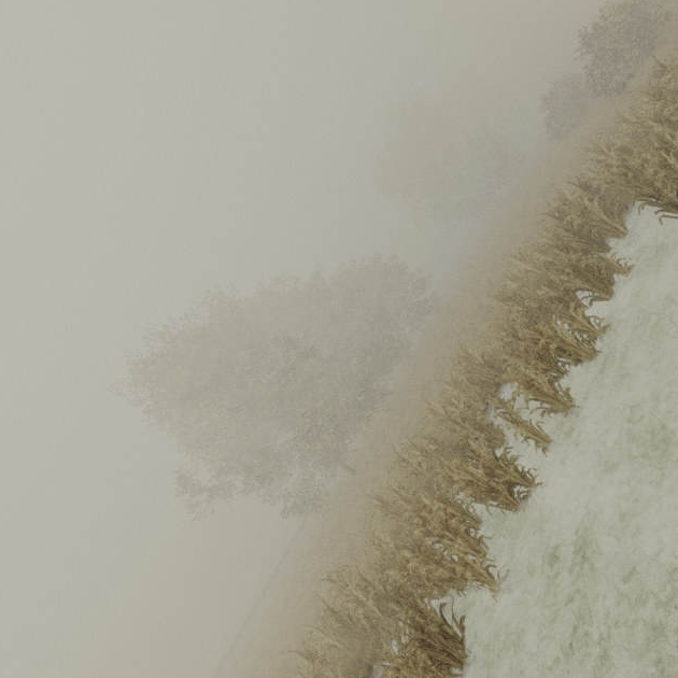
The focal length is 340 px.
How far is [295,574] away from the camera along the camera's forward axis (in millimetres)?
23340

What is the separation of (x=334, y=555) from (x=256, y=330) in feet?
54.5

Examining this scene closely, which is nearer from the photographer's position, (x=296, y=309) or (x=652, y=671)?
(x=652, y=671)

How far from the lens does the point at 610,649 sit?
4.54m

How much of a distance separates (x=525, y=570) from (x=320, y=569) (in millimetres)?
15169

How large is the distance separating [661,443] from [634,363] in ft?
6.75

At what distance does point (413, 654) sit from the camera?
6.03 m

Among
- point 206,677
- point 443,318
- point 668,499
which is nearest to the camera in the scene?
point 668,499

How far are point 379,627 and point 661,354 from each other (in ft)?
27.3

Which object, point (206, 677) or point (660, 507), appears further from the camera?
point (206, 677)

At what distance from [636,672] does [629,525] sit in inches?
72.0

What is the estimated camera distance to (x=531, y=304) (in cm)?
993

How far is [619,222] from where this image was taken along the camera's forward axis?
9.58 meters

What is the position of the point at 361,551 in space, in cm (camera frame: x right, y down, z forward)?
(86, 831, 1344)

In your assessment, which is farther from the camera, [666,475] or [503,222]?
[503,222]

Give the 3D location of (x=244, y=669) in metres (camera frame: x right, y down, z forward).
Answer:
(-5.54, 19.46, 20.19)

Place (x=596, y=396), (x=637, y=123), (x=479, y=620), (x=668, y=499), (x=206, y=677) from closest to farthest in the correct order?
1. (x=668, y=499)
2. (x=479, y=620)
3. (x=596, y=396)
4. (x=637, y=123)
5. (x=206, y=677)

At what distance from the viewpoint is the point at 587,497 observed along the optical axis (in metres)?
6.22

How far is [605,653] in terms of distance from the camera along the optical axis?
456cm
